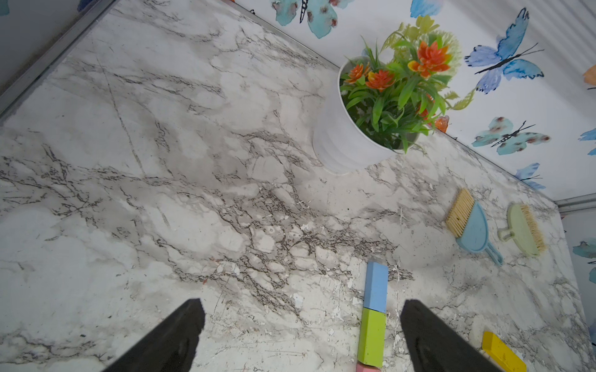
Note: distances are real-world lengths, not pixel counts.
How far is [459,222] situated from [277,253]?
0.370m

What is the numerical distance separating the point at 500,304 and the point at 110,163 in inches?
26.10

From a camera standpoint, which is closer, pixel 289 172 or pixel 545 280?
pixel 289 172

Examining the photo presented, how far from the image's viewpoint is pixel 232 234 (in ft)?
0.861

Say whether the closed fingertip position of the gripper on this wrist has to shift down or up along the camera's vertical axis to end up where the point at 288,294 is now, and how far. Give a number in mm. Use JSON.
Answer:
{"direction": "down", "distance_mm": 75}

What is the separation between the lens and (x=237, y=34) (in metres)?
0.354

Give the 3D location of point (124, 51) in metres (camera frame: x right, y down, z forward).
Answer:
(-0.235, -0.173, 0.278)

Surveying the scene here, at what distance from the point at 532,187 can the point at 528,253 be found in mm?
213

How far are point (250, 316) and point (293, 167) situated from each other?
0.194 metres

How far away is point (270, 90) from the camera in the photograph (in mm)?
345

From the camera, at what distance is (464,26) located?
0.347 meters

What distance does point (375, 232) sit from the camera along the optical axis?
1.125 feet

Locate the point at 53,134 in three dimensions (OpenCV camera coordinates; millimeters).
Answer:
(-268, -57, 226)

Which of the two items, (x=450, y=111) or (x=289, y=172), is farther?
(x=450, y=111)

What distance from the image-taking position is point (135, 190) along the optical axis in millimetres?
238

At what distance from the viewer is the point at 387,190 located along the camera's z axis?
0.377 metres

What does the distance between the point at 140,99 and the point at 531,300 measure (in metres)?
0.781

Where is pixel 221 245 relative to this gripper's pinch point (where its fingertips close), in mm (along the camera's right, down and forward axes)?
(-97, 14, 159)

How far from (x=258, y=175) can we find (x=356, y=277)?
20.0 centimetres

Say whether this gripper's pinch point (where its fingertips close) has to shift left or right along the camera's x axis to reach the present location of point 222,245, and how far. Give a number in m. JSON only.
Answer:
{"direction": "left", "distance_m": 0.096}

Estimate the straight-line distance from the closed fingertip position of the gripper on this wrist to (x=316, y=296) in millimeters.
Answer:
203

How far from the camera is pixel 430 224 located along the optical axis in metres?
0.392

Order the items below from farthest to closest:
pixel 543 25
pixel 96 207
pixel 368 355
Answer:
pixel 543 25 → pixel 368 355 → pixel 96 207

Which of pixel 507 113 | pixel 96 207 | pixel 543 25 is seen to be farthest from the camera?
pixel 507 113

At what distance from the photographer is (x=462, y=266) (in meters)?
0.392

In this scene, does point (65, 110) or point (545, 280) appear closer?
point (65, 110)

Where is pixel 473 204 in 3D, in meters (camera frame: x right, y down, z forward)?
(0.366, 0.030, 0.443)
